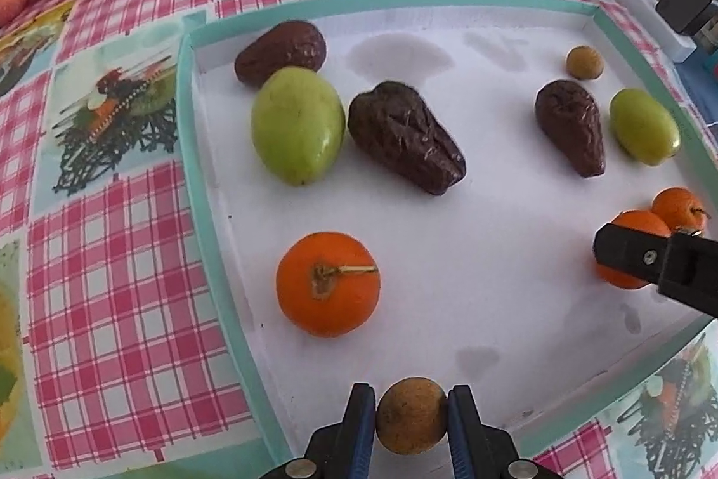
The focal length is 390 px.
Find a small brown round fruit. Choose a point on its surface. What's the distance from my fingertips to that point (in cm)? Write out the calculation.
Where the fingertips would meet: pixel (405, 393), depth ≈ 13.1 cm
Small brown round fruit: pixel (411, 415), depth ≈ 10.8 cm
Ahead = object depth − fingertip depth = 10.8 − 13.1 = -2.3 cm
Right of the fingertips ≈ 0.2 cm
Down from the fingertips ≈ 0.1 cm
Distance = √(ahead² + right² + down²) = √((-2.3)² + 0.2² + 0.1²) = 2.3 cm
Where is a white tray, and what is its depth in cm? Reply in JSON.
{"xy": [495, 290], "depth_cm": 16.0}
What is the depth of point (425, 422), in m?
0.11
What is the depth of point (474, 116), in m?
0.18
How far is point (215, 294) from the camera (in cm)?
11.1
